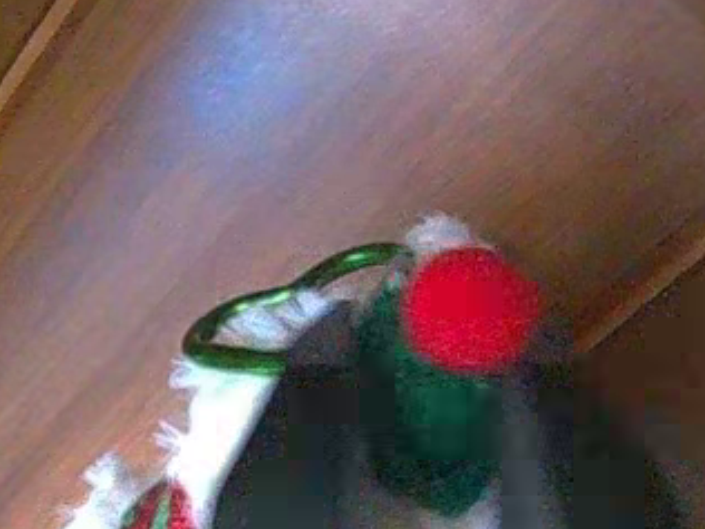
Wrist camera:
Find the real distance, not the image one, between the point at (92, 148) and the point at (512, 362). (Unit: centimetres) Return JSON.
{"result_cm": 17.7}
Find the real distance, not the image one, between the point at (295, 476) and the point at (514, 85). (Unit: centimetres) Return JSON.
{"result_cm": 14.9}
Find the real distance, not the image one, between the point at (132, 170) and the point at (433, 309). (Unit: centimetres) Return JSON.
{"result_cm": 16.4}
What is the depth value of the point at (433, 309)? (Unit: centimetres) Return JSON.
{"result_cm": 10.0}
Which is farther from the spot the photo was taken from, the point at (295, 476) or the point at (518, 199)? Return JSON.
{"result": "point at (518, 199)"}
